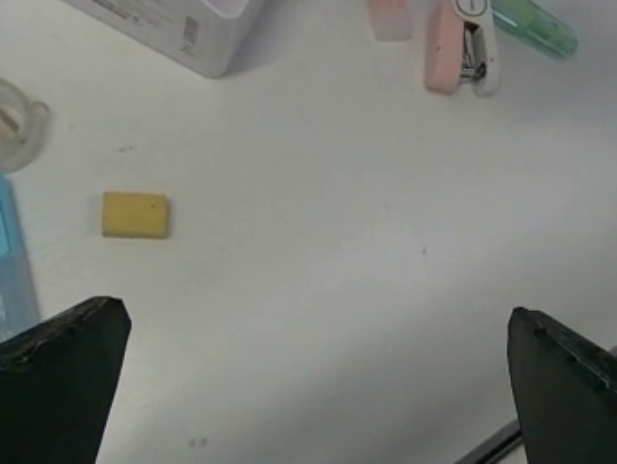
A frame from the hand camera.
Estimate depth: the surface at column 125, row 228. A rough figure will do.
About 37 cm from the camera.

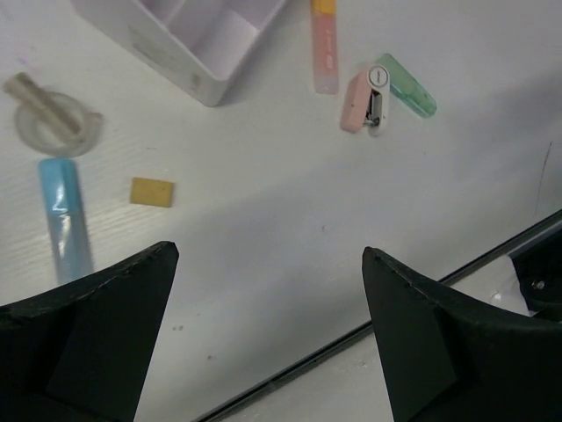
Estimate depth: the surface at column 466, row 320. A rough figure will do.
About 7 cm from the camera.

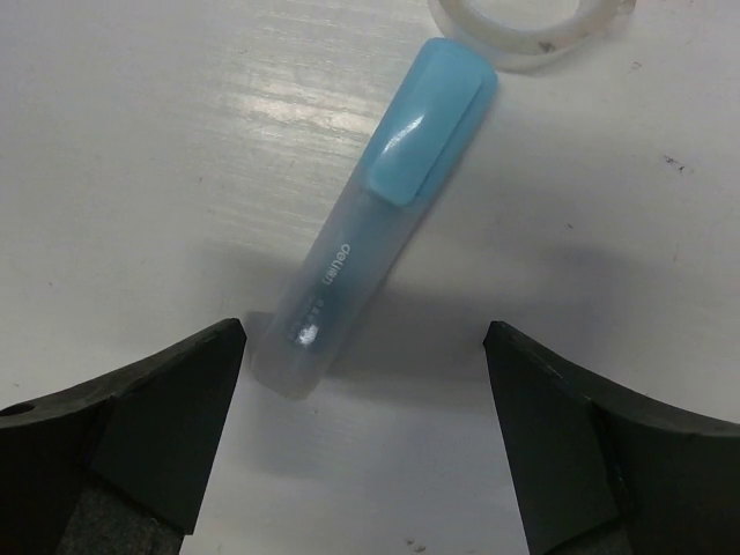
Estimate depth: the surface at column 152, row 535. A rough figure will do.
About 9 cm from the camera.

